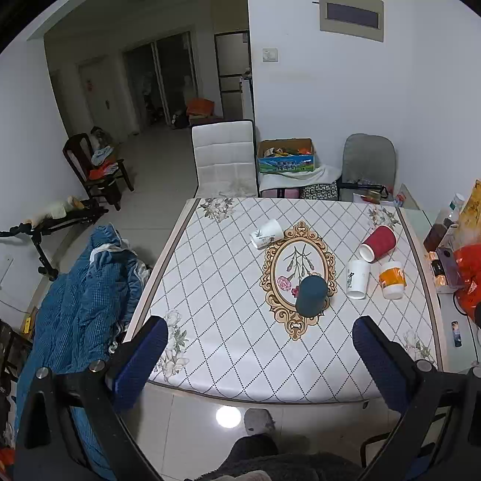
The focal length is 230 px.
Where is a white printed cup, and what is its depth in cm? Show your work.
Pixel: (267, 233)
Opposite edges: (252, 243), (280, 226)
Size in the image = √((280 − 252)² + (243 − 226)²) = 33 px
Actual size ≈ 10.0 cm
Distance = focal length × actual size / size in the image = 230 × 10.0 / 33 = 69.7 cm
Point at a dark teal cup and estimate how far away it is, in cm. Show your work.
Pixel: (312, 295)
Opposite edges: (297, 293), (325, 299)
Size in the image = √((325 − 297)² + (299 − 293)²) = 29 px
Actual size ≈ 6.4 cm
Distance = focal length × actual size / size in the image = 230 × 6.4 / 29 = 50.8 cm
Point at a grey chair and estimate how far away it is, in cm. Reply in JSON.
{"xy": [367, 163], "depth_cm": 132.6}
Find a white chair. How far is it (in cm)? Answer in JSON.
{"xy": [224, 158], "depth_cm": 138.3}
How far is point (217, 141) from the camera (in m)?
1.319
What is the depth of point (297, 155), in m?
1.277
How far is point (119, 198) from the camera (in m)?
2.174
